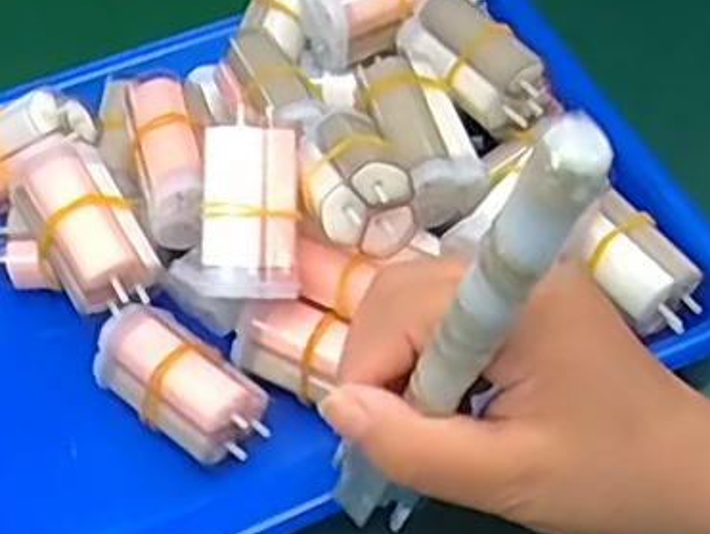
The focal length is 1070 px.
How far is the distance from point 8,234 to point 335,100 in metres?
0.15

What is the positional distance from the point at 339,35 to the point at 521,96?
82mm

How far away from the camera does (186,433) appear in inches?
15.42

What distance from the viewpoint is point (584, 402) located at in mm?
289

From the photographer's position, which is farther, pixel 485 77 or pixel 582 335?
pixel 485 77

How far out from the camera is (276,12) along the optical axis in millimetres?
484

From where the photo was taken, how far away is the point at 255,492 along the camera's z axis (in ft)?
1.29

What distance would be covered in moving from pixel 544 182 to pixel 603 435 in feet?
0.30

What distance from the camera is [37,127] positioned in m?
0.44

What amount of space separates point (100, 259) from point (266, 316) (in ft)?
0.21

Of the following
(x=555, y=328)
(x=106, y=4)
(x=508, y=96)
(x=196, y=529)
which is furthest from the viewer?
(x=106, y=4)

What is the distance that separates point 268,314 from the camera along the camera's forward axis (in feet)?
1.34

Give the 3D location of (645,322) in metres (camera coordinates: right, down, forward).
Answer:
(0.111, 0.021, 0.405)

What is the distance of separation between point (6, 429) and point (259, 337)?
0.11 m

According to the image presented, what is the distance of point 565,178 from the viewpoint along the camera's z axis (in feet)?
0.74

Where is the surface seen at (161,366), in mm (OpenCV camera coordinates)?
(-71, 36, 395)

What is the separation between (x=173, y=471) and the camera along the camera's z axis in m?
0.41

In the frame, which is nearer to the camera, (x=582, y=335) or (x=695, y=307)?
(x=582, y=335)

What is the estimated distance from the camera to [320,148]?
406mm

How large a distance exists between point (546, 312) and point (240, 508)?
157 millimetres

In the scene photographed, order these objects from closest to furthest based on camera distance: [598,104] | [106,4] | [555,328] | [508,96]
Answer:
[555,328]
[508,96]
[598,104]
[106,4]

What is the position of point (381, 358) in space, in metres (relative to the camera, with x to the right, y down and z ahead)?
(0.008, 0.026, 0.302)

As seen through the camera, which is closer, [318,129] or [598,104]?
[318,129]
